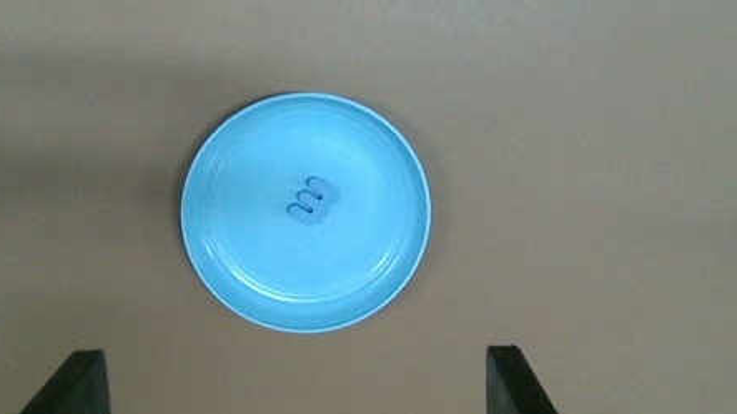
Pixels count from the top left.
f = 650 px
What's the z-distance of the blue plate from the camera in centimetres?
roughly 52 cm

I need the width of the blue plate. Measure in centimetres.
roughly 20 cm

